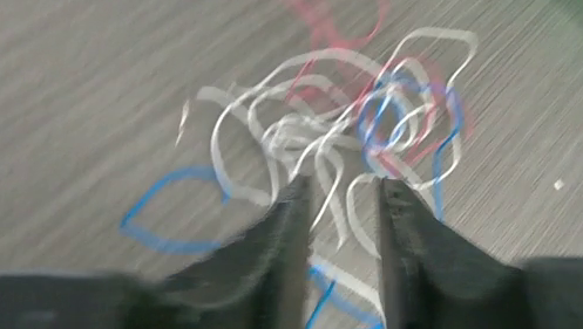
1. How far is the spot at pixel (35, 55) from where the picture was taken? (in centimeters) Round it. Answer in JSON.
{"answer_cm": 28}
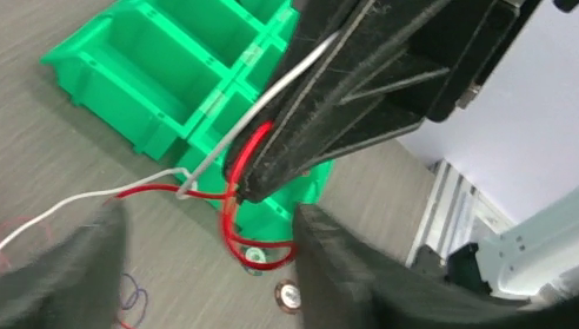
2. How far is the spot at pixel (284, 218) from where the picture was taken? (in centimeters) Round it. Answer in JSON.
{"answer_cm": 56}
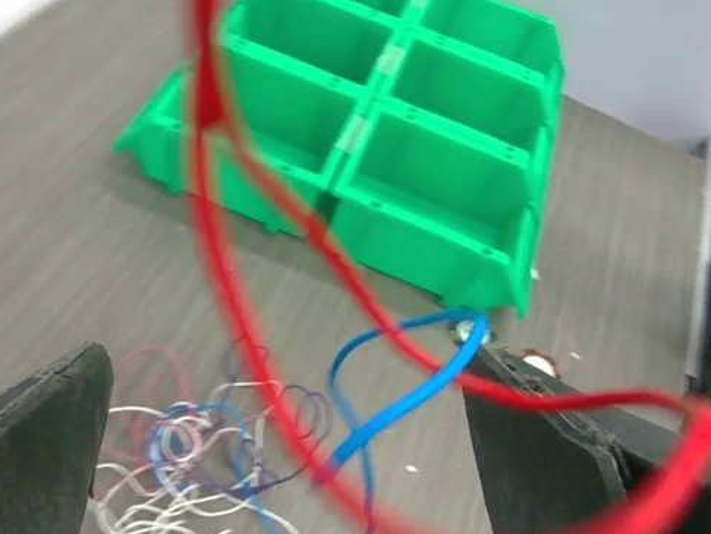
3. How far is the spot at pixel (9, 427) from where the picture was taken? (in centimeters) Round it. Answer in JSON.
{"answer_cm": 9}
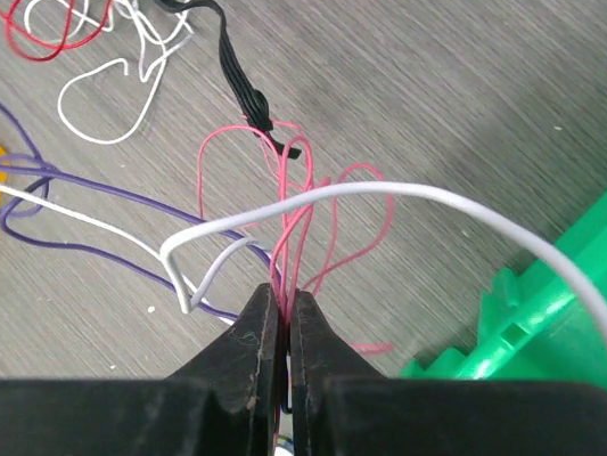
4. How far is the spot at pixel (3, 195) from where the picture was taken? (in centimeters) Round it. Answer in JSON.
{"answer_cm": 36}
